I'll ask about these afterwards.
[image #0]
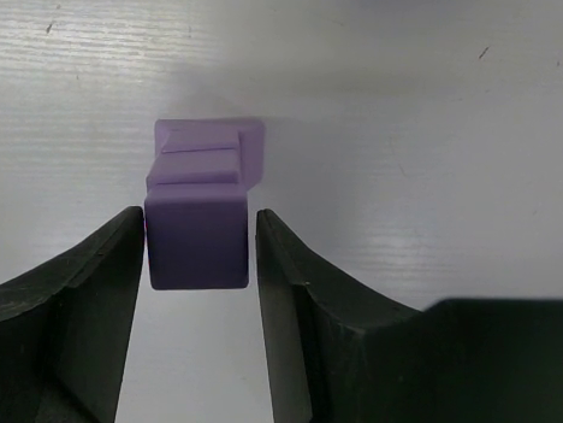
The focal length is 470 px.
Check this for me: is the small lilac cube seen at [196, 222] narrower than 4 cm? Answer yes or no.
yes
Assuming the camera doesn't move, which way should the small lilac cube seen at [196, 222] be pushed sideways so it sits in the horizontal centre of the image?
right
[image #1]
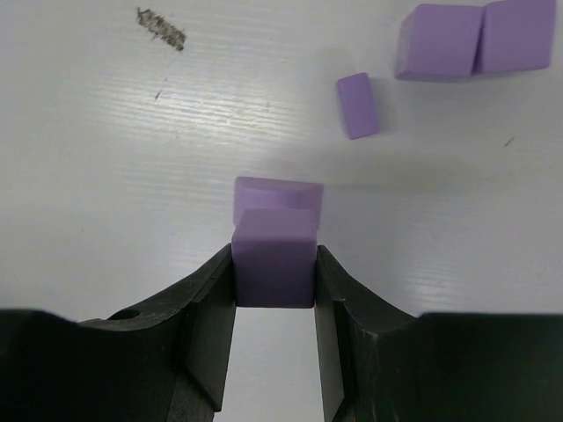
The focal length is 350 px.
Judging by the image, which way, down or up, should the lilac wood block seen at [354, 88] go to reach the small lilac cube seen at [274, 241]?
down
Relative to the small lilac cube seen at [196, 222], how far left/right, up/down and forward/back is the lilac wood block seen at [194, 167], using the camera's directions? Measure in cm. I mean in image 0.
left by 0.1 / up by 1.5 / forward by 1.6
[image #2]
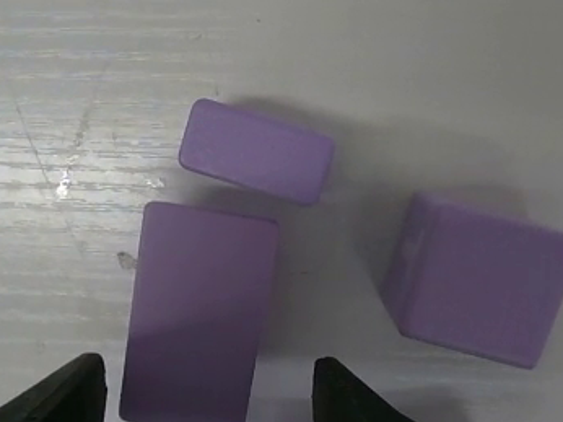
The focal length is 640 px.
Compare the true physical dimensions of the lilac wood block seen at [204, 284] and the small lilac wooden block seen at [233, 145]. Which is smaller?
small lilac wooden block
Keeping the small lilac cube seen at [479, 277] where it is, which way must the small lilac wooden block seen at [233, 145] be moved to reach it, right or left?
right
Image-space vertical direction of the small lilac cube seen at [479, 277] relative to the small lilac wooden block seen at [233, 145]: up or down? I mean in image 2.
down
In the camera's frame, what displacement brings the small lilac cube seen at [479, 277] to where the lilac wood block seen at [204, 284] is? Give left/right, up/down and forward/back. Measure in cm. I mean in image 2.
left by 5.5 / down by 0.1 / back by 0.4
